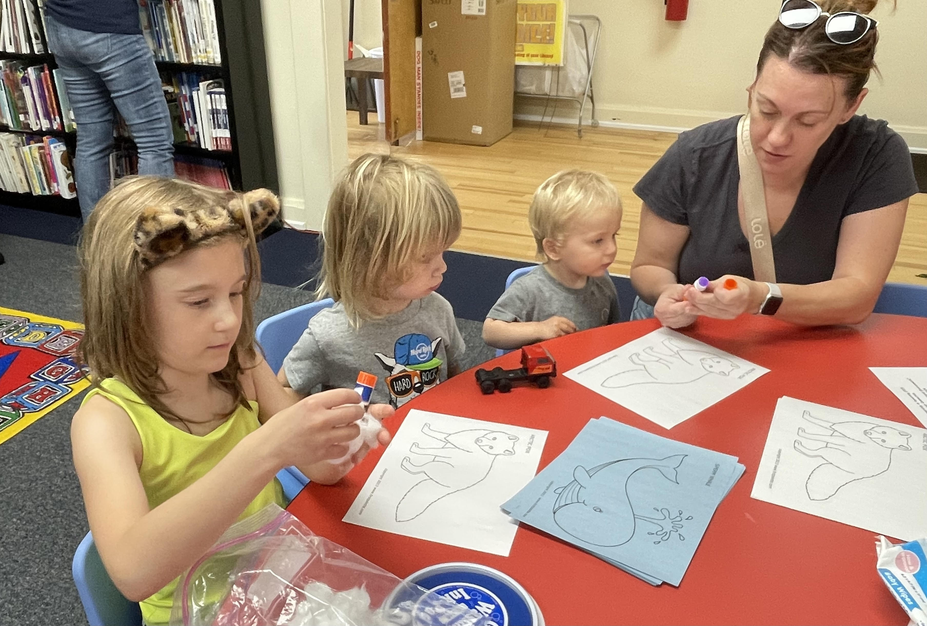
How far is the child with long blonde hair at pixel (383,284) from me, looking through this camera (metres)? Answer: roughly 1.46 metres
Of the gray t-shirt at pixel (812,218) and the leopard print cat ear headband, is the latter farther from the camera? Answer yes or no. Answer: no
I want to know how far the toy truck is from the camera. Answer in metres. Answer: roughly 1.29 metres
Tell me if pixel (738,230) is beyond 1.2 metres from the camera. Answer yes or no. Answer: yes
